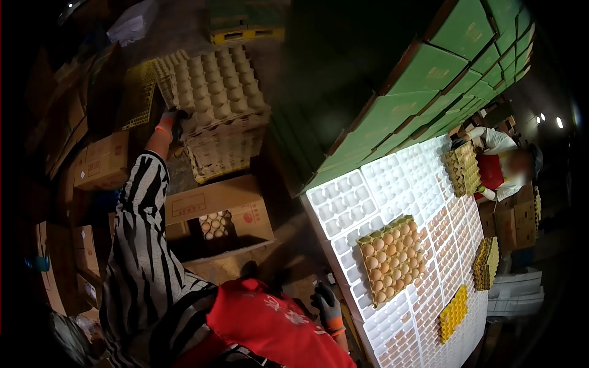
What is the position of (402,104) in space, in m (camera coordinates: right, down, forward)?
(0.161, -0.112, 0.235)

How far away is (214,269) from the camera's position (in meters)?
1.109

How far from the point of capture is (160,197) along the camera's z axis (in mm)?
301

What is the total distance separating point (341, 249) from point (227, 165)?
61.1 centimetres

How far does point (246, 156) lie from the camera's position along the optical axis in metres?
0.844

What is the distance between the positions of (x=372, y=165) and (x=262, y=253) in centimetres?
101.1

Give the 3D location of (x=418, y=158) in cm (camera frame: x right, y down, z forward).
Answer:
(65.5, -10.5, 84.2)

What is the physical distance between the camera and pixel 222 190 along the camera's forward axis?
74.2 cm

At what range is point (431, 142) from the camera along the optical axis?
0.952 m

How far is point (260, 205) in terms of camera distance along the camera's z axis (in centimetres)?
78.1

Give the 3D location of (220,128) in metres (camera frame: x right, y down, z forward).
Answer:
(-0.231, -0.152, 0.530)

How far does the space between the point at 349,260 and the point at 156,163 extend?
2.224ft

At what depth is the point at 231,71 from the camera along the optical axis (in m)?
0.502

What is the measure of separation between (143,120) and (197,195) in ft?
4.037

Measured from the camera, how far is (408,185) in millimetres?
758

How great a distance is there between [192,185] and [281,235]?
823 mm

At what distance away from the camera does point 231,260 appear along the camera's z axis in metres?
1.210
